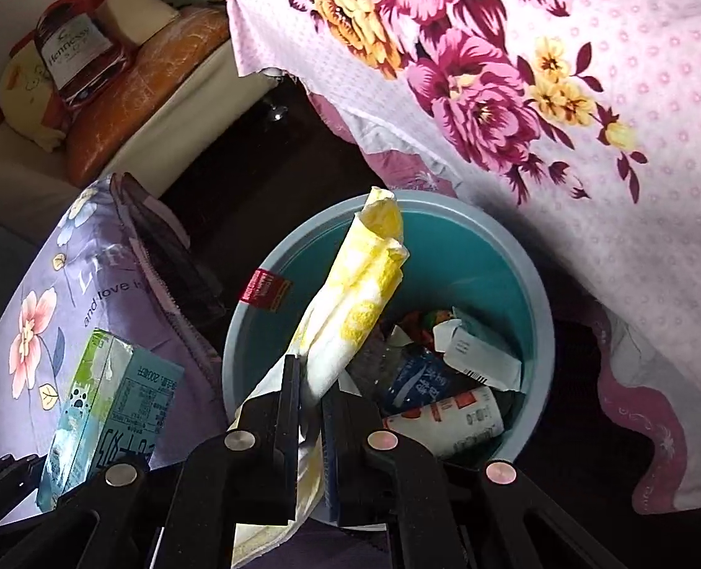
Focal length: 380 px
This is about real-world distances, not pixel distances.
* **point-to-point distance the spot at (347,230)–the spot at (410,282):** 9.9 centimeters.
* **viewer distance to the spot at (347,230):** 30.6 centimeters.
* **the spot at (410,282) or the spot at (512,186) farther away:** The spot at (410,282).
